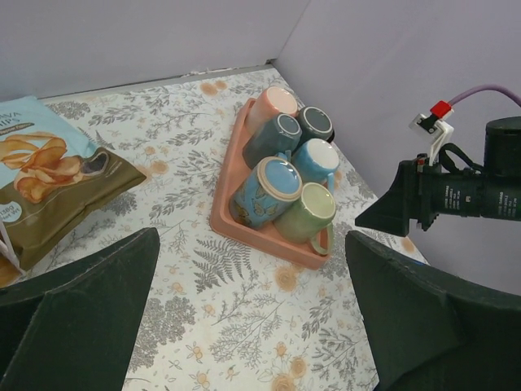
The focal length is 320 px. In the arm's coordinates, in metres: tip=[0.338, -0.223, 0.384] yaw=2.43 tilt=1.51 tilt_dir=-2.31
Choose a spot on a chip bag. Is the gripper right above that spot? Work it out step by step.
Chip bag: at (49, 174)
Where the gripper would land: (134, 356)
Gap right in the image ≈ -0.163 m
Gap up in the image ≈ 0.195 m
Image right, in the arm's axes = (cos(yaw), sin(yaw)) = (cos(2.43), sin(2.43)) = (-0.757, 0.653)
Image up, in the arm's axes = (-sin(yaw), cos(yaw)) = (-0.653, -0.757)
Move = gap right × image right + gap up × image up = -0.163 × (-0.757, 0.653) + 0.195 × (-0.653, -0.757) = (-0.004, -0.254) m
Target = tip + move = (0.338, -0.223) + (-0.004, -0.254) = (0.334, -0.477) m
Length of the move = √((-0.004)² + (-0.254)²) = 0.254 m
Lined up (within 0.02 m)? 0.254 ≥ 0.02, so no
